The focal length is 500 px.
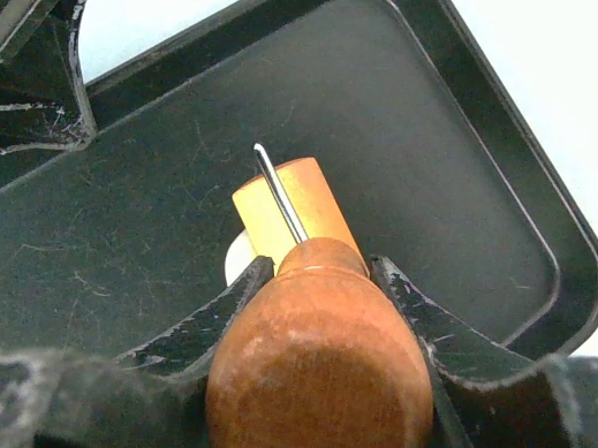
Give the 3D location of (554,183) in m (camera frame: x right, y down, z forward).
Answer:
(0.135, -0.021, 0.253)

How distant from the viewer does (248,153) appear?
25.4 cm

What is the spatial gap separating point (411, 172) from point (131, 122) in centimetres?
14.7

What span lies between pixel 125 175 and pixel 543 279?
0.765 ft

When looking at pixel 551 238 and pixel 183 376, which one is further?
pixel 551 238

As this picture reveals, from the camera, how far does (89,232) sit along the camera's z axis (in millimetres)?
239

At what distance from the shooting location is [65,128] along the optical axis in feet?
0.703

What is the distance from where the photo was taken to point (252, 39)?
254 mm

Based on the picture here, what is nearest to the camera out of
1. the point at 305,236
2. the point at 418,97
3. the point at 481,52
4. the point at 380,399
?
the point at 380,399

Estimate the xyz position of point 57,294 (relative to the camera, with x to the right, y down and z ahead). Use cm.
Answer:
(-11.2, 3.2, 23.6)

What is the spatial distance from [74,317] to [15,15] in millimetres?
148

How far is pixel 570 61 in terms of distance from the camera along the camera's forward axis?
0.951 feet

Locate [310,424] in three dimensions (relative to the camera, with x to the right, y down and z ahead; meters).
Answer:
(0.002, 0.026, 0.064)

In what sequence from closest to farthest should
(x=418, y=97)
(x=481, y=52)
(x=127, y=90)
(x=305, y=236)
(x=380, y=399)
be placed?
(x=380, y=399) → (x=305, y=236) → (x=127, y=90) → (x=481, y=52) → (x=418, y=97)

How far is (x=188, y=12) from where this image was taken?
252 millimetres

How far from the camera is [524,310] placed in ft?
0.904

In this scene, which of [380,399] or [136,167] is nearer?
[380,399]

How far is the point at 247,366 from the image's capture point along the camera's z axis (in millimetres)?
66

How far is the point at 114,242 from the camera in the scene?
241mm

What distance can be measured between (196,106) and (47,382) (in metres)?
0.229

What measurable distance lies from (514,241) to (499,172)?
4.0 centimetres

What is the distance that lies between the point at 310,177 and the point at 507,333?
156 mm
